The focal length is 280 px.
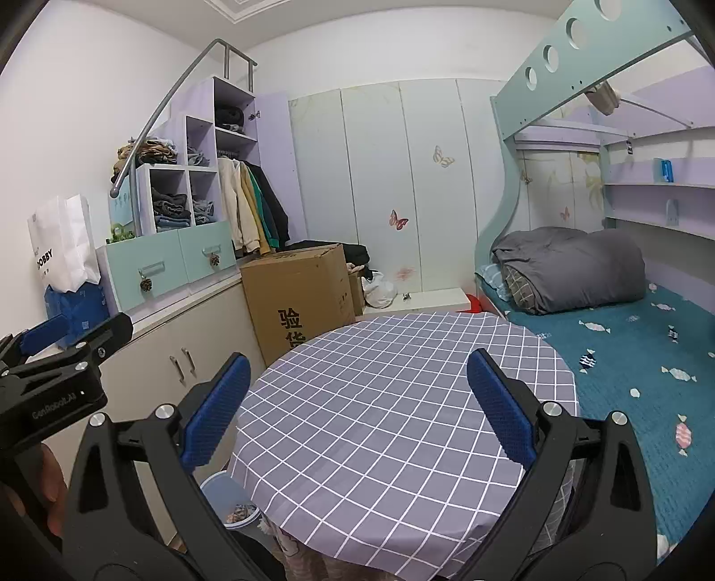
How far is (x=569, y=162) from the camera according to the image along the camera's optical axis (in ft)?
4.676

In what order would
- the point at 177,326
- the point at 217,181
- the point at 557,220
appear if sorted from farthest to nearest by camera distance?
the point at 557,220
the point at 217,181
the point at 177,326

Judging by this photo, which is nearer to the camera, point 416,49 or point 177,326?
point 177,326

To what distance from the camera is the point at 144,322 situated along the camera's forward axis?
0.738 metres

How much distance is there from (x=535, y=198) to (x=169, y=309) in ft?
7.113

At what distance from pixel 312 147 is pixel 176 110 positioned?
99.8 cm

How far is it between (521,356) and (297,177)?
5.597ft

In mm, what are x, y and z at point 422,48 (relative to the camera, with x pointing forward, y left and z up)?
(1434, -468, 1632)

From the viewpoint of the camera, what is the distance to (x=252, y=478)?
10.14 inches

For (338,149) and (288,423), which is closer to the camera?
(288,423)

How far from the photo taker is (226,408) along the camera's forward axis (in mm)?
82

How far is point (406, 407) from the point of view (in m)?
0.366

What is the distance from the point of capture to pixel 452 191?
5.492 feet

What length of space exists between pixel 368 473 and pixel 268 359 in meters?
1.211

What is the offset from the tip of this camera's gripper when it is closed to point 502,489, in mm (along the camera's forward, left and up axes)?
(60, -149, -185)

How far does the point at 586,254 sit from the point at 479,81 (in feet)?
4.430

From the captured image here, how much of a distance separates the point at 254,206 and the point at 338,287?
0.663 metres

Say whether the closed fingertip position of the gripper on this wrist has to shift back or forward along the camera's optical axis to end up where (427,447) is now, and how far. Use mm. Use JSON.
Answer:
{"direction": "forward", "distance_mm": 153}

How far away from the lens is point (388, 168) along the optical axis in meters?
1.706

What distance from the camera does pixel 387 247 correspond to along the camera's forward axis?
183.6 centimetres

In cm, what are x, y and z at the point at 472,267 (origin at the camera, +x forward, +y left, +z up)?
(176.7, -77.9, 5.3)

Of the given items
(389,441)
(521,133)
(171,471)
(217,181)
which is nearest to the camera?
(171,471)

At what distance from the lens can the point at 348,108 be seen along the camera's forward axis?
1640 mm

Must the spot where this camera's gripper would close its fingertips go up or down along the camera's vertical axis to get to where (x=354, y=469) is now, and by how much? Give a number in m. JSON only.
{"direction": "down", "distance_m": 0.193}

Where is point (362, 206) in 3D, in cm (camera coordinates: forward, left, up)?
(179.4, -3.2, 45.6)

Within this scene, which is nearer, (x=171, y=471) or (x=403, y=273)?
(x=171, y=471)

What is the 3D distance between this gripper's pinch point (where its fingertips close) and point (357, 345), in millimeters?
473
